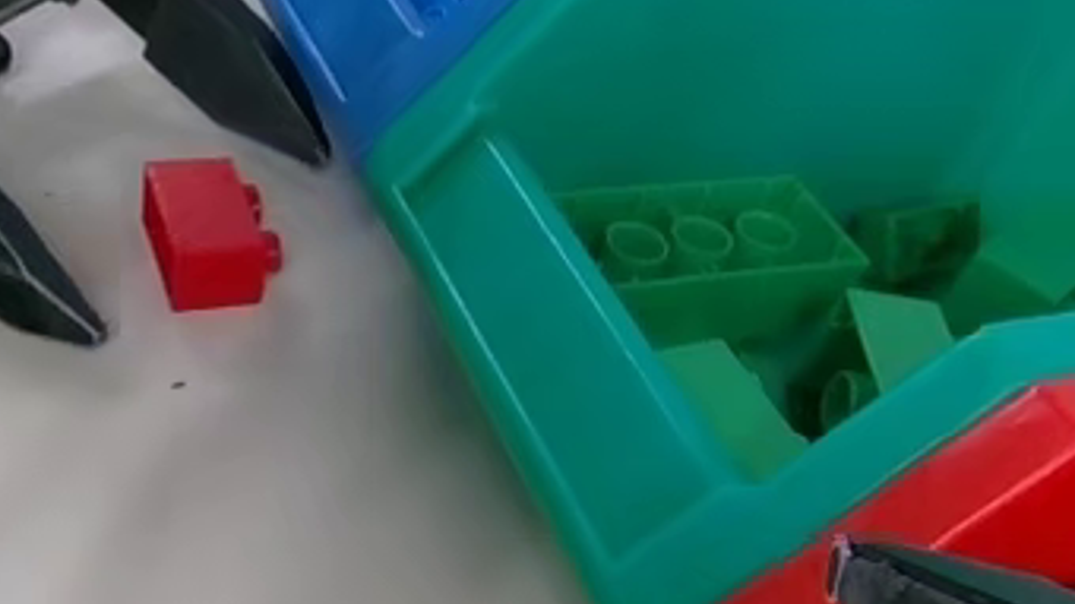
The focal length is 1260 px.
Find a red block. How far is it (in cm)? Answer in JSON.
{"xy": [216, 251], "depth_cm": 25.3}
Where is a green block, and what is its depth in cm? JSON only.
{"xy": [1022, 67], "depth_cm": 27.6}
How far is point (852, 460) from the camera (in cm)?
16.6
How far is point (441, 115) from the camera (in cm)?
23.2
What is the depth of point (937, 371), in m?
0.163
